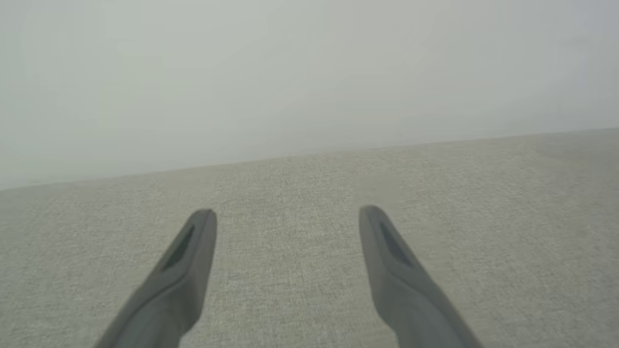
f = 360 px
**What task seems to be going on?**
None clear; the gripper is open and empty

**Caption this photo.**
Two dark gripper fingers point toward an empty, grey, fabric-like surface with a pale, blank area behind it.

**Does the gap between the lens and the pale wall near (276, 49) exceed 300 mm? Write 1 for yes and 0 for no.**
1

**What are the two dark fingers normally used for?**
They are normally used to grasp and hold objects.

